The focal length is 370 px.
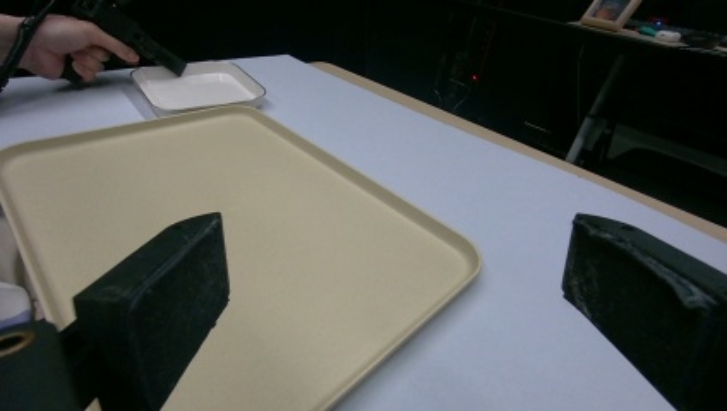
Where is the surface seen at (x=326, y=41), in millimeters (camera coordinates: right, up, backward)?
(-123, 552, -1257)

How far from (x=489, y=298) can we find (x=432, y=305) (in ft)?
0.157

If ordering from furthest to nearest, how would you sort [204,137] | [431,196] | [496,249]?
[204,137] > [431,196] > [496,249]

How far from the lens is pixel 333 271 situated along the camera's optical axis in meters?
0.281

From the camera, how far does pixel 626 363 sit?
244mm

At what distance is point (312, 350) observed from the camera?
224 mm

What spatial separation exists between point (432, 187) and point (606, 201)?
8.07 inches

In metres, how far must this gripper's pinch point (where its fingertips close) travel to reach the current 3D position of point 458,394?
0.151

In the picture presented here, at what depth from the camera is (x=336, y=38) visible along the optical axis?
1.289 m

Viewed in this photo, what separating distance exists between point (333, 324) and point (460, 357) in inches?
3.26

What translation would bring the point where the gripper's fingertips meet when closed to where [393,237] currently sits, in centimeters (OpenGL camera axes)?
(1.7, -2.1, -20.9)

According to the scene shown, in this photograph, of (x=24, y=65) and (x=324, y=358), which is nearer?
(x=324, y=358)

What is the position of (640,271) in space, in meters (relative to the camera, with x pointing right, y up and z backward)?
(0.053, -0.013, -0.070)

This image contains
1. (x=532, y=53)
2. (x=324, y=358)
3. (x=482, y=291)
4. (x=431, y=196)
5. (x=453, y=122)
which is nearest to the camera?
(x=324, y=358)

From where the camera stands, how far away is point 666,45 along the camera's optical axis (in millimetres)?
994

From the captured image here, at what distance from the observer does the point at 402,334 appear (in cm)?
24.0

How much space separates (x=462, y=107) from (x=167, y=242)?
2206 millimetres

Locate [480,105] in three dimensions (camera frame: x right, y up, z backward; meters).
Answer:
(0.652, 0.552, -2.057)

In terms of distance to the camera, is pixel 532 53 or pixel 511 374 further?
pixel 532 53

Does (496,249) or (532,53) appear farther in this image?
(532,53)

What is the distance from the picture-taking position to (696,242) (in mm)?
379

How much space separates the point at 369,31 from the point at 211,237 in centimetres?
152.5

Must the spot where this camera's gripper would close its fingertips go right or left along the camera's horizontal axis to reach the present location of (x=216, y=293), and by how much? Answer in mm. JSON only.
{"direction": "left", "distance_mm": 42}

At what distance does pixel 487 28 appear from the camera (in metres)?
1.886

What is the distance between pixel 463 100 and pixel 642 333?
218.2cm

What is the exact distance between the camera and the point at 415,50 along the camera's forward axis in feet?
5.523

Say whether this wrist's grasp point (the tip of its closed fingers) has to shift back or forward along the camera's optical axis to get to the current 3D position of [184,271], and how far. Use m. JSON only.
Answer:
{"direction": "back", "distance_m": 0.041}
